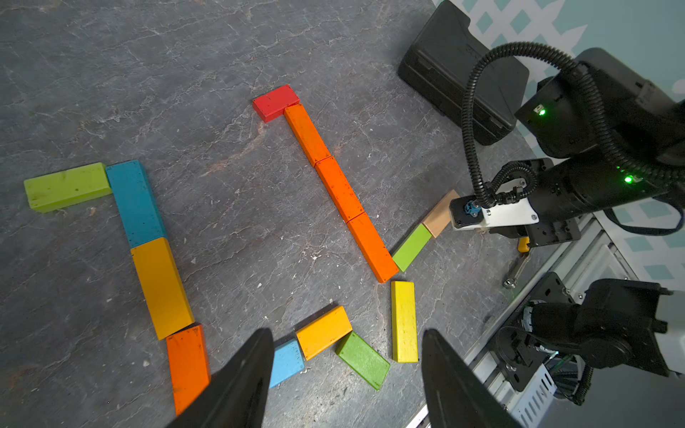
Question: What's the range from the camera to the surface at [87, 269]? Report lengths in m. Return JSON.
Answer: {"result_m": 0.236}

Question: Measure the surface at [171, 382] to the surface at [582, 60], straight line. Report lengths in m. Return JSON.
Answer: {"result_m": 0.444}

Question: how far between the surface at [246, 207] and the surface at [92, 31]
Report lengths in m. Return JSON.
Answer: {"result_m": 0.294}

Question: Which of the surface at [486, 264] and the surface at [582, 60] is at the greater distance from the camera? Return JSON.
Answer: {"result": "surface at [486, 264]"}

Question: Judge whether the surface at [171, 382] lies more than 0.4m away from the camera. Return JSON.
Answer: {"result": false}

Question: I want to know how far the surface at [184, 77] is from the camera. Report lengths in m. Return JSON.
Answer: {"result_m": 0.327}

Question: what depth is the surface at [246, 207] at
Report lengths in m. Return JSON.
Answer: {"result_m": 0.300}

